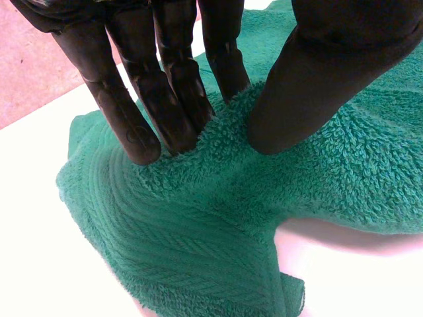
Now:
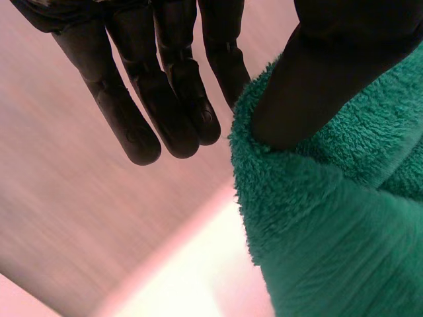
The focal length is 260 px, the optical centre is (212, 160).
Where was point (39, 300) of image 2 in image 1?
out of view
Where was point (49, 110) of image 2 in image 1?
out of view
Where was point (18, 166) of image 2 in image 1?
out of view
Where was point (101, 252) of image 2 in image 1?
out of view
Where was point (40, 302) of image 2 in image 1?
out of view
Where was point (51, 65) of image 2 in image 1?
out of view
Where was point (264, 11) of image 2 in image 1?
out of view
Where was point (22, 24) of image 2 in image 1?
out of view
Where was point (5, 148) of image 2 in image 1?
out of view
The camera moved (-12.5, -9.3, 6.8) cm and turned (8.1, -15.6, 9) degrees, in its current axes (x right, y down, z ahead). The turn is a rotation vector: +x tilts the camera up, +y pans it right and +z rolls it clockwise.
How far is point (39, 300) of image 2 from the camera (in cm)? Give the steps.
In image 1: out of view, so can't triangulate
Depth ≈ 53.3 cm
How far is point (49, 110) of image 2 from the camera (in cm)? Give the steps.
In image 1: out of view, so can't triangulate
Depth ≈ 51.1 cm
